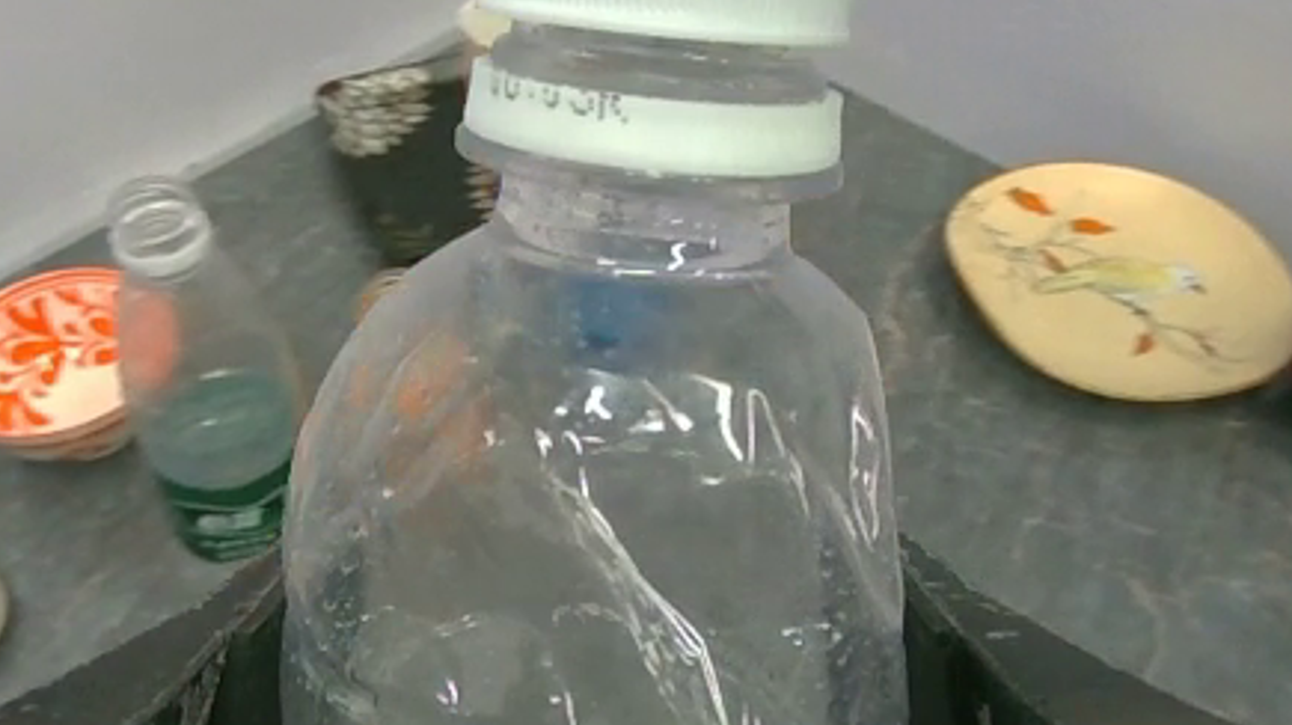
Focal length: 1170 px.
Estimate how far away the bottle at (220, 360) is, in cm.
42.0
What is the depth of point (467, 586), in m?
0.088
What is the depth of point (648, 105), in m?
0.084
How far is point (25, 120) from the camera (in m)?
0.679
